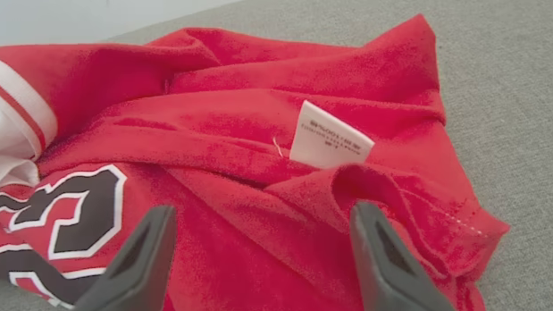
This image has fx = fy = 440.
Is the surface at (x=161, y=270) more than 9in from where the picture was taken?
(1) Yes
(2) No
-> 2
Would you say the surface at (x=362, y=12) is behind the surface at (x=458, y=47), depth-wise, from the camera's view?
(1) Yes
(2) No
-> 1
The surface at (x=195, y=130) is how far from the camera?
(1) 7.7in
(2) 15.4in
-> 1
